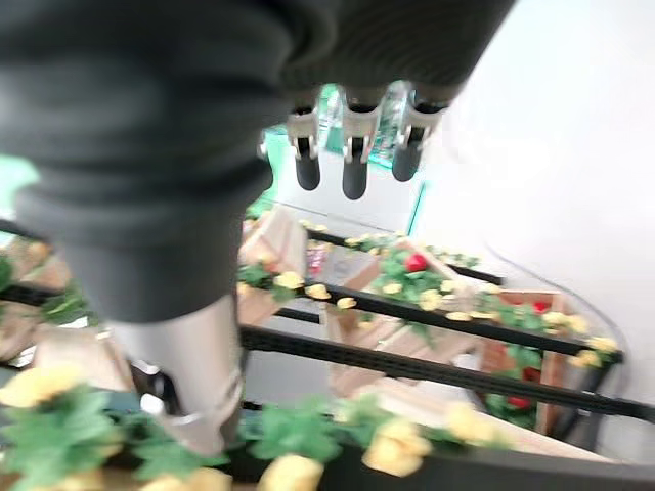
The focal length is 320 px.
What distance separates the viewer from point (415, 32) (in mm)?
71

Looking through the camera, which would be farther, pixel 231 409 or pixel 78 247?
pixel 231 409

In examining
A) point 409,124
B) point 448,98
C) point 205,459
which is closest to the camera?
point 448,98

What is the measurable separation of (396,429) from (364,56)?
0.672ft

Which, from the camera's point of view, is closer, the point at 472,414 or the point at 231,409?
the point at 231,409

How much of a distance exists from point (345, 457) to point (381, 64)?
0.213 meters

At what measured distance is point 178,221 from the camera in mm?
54

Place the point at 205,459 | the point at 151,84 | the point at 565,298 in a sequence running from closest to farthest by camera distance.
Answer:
1. the point at 151,84
2. the point at 205,459
3. the point at 565,298

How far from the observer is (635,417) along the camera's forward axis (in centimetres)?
70.1

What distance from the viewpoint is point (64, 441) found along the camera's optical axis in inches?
6.67

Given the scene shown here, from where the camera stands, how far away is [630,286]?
2.821ft

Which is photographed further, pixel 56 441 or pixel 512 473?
pixel 512 473

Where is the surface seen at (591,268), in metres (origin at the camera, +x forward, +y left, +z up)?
(1.002, -0.866, -0.024)

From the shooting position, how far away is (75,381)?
18.8cm

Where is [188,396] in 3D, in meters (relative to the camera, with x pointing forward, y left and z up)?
(0.075, 0.029, -0.032)

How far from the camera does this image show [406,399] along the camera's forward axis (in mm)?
566

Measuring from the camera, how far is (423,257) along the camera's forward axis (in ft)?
3.444

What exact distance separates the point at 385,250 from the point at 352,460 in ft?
3.634

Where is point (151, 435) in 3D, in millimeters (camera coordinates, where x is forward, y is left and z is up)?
(185, 92, -100)

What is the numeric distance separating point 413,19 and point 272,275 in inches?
23.69

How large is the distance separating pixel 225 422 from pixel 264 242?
0.611 meters

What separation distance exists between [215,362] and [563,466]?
0.318 meters

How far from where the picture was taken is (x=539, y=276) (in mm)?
1224
